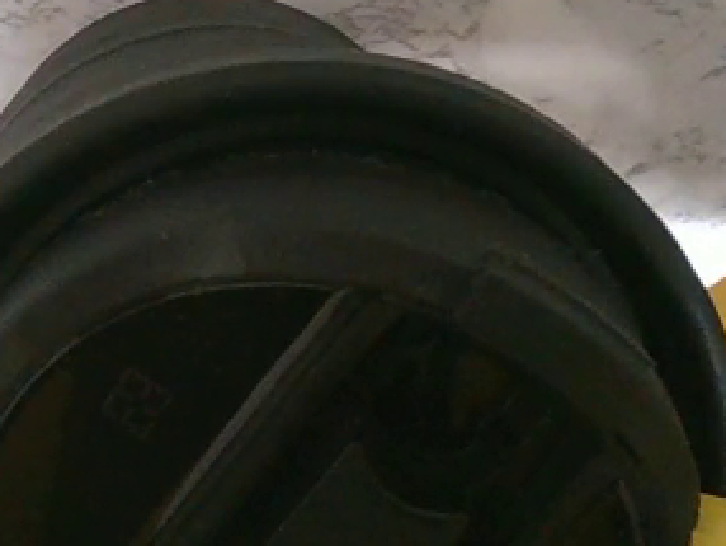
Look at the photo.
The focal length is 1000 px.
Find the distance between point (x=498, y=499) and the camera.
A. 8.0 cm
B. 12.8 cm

A.

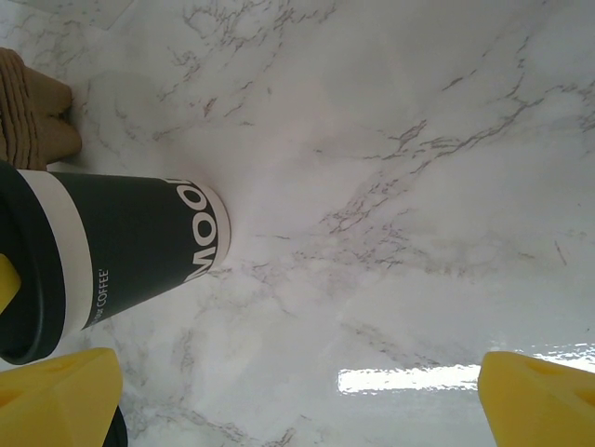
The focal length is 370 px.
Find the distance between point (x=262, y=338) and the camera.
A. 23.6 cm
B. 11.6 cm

A.

